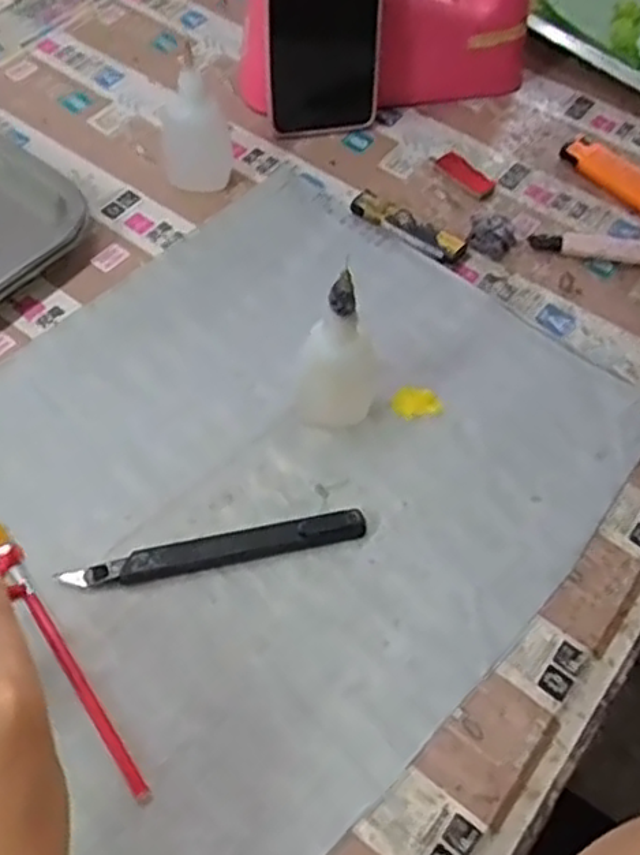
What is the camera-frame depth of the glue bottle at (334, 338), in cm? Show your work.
Edges: (345, 266), (345, 427)
Physical span across the line of sight ≈ 8.3 cm
Span in the image = 427 - 266 = 161 px
Focal length ≈ 830 px
Depth = focal length * physical span / span in the image = 830 * 8.3 / 161 = 42.8 cm
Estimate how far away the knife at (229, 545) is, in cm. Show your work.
Edges: (61, 583), (366, 521)
Physical span across the line of sight ≈ 15.4 cm
Span in the image = sqrt((366 - 61)^2 + (583 - 521)^2) = 311 px
Depth = focal length * physical span / span in the image = 830 * 15.4 / 311 = 41.1 cm
